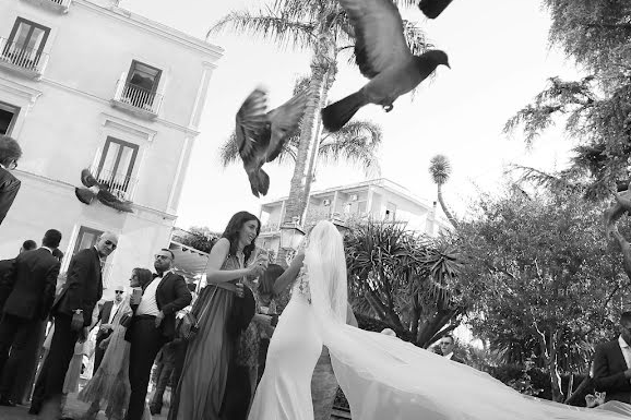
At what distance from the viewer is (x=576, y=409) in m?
3.73

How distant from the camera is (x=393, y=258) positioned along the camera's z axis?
1653cm

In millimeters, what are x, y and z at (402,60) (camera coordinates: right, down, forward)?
(259, -450, 1743)

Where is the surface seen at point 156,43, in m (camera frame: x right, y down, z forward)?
(-6.42, -6.74, 22.96)

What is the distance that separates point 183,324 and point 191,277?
200 inches

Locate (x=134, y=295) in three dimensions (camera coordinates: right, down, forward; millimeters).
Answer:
(-2062, 968, 6577)

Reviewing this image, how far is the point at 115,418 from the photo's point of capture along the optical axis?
18.8 ft

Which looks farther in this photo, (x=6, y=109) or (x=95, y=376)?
(x=6, y=109)

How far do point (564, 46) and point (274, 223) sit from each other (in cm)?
4623

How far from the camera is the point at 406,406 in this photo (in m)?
3.64

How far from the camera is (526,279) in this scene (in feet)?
45.7

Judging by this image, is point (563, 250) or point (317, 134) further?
point (317, 134)

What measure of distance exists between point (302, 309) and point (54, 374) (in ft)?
8.63

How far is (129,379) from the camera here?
5.54 m

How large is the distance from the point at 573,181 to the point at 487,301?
341 cm

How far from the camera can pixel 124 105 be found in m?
21.6

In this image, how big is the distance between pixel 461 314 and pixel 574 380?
3.91 metres

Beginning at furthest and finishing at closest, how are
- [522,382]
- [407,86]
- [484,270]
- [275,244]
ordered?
[275,244]
[484,270]
[522,382]
[407,86]

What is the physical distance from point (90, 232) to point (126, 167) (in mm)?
2802

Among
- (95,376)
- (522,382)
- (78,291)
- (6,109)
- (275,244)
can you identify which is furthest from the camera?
(275,244)

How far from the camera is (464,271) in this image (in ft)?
50.4

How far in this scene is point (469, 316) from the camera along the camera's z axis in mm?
15397
